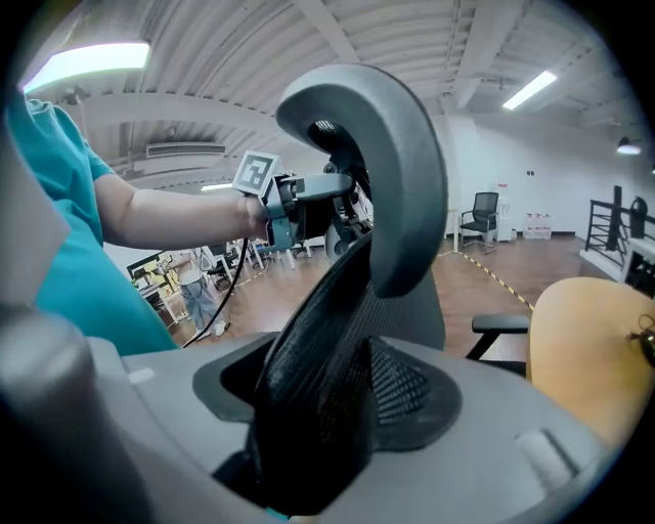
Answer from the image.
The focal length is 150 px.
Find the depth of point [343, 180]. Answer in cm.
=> 17.7 cm.
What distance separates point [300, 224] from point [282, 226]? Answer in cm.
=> 2.6 cm.
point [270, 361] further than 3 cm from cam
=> Yes.
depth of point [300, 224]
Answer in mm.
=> 219 mm.
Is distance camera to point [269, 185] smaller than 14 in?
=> Yes.
